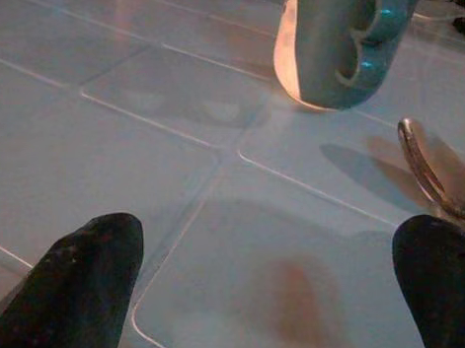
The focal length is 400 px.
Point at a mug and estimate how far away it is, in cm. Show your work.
Position in the image: (345, 38)
Edges: (275, 44), (399, 44)
Apparent span = 399 - 275 = 124 px
Real span ~ 7.0 cm
Distance from the camera = focal length * real span / apparent span = 400 * 7.0 / 124 = 22.6 cm
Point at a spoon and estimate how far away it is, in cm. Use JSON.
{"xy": [431, 171], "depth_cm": 18.9}
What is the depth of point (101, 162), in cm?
17.2
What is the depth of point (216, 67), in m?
0.27
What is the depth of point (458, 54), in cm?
40.5
